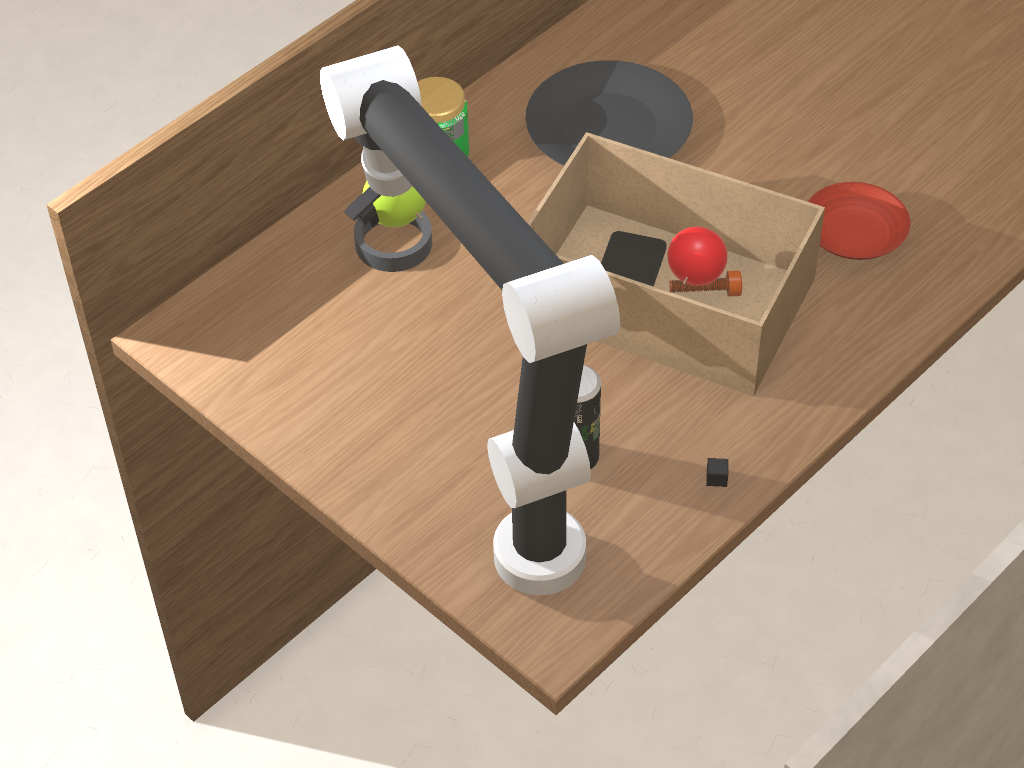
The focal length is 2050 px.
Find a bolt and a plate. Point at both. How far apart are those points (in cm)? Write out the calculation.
Bolt: pixel (720, 283), depth ≈ 241.2 cm
Plate: pixel (609, 109), depth ≈ 263.3 cm
Gap in the image plane ≈ 26.3 cm
Depth gap = 263.3 - 241.2 = 22.1 cm
Total distance = sqrt(gap in the image plane^2 + depth gap^2) = sqrt(26.3^2 + 22.1^2) = 34.4 cm
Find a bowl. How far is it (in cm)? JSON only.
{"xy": [861, 220], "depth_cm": 250.0}
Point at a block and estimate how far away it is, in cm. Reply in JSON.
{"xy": [717, 472], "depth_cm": 223.5}
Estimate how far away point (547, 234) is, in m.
2.415
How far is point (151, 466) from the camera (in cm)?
265.5
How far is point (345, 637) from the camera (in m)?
3.192
